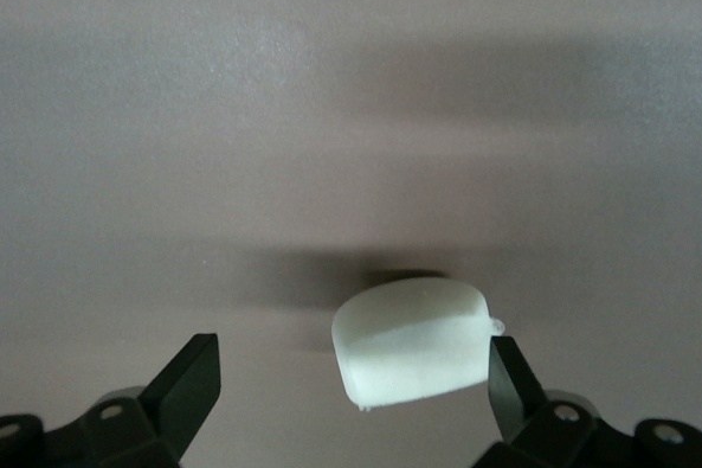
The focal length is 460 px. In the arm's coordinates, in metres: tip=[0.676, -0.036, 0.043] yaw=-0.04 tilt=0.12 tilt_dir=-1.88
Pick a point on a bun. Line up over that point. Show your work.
Bun: at (412, 340)
Where the gripper would land: (354, 356)
Gap right in the image ≈ 0.021 m
Gap up in the image ≈ 0.005 m
Image right, in the arm's axes = (cos(yaw), sin(yaw)) = (cos(-0.04), sin(-0.04)) = (0.999, -0.040)
Image up, in the arm's axes = (-sin(yaw), cos(yaw)) = (0.040, 0.999)
Move = gap right × image right + gap up × image up = 0.021 × (0.999, -0.040) + 0.005 × (0.040, 0.999) = (0.021, 0.004) m
Goal = tip + move = (0.676, -0.036) + (0.021, 0.004) = (0.697, -0.032) m
Length of the move = √(0.021² + 0.004²) = 0.021 m
Lined up before the move (within 0.02 m)? 0.021 ≥ 0.02, so no
